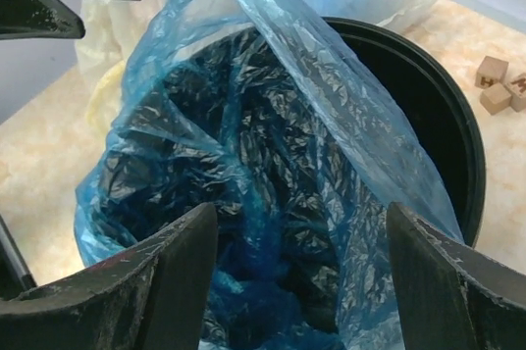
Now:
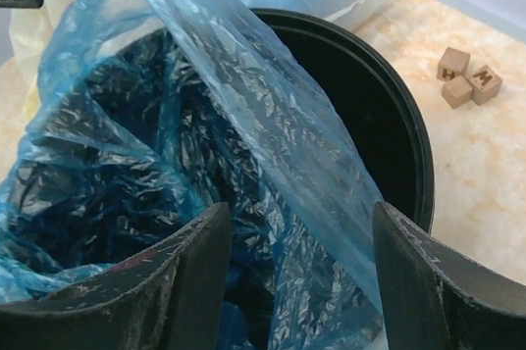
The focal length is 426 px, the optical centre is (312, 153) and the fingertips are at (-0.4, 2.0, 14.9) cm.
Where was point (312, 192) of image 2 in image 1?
[382, 170]
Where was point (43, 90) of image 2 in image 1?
[127, 91]
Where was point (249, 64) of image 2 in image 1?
[326, 60]
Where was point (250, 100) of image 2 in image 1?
[327, 91]
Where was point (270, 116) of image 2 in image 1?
[344, 105]
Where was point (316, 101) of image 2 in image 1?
[380, 95]
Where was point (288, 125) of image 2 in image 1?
[359, 114]
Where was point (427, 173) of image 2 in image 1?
[479, 163]
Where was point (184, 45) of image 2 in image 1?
[272, 43]
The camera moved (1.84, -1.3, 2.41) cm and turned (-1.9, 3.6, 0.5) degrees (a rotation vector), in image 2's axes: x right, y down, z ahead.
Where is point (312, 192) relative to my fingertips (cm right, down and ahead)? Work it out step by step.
Same point in image 1: (382, 170)
Lens distortion: small
Without the rotation = (382, 170) rotated by (1.9, -3.6, -0.5) degrees = (355, 155)
Parallax in x = 355 − 312 = 43 px
Pixels from centre = 355 − 312 = 43 px
Depth = (focal length × move right − pixels from centre × move ahead) / parallax = (426 × 1.84 − 43 × 2.41) / 43 = (783.84 − 103.63) / 43 = 680.21 / 43 = 15.8 cm
Right of the camera = (x − centre x) × depth / focal length = (312 − 312) × 15.8 / 426 = 0.0 cm
Down from the camera = (y − centre y) × depth / focal length = (192 − 153) × 15.8 / 426 = 1.4 cm
From the fingertips = (right, down, depth) − fingertips = (0.0, 1.4, 15.8) − (-0.4, 2.0, 14.9) = (0.4, -0.6, 0.9) cm
Between the fingers? maybe
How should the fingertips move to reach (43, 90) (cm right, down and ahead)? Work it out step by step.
Same point in image 1: (127, 91)
Lens distortion: small
Without the rotation = (127, 91) rotated by (1.9, -3.6, -0.5) degrees = (92, 76)
Parallax in x = 92 − 43 = 49 px
Pixels from centre = 92 − 312 = -220 px
Depth = (focal length × move right − pixels from centre × move ahead) / parallax = (426 × 1.84 − (-220) × 2.41) / 49 = (783.84 − (-530.2)) / 49 = 1314.04 / 49 = 26.8 cm
Right of the camera ≈ -17.2 cm
Down from the camera ≈ -4.0 cm
From the fingertips = (right, down, depth) − fingertips = (-17.2, -4.0, 26.8) − (-0.4, 2.0, 14.9) = (-16.8, -6.0, 11.9) cm
Between the fingers? no
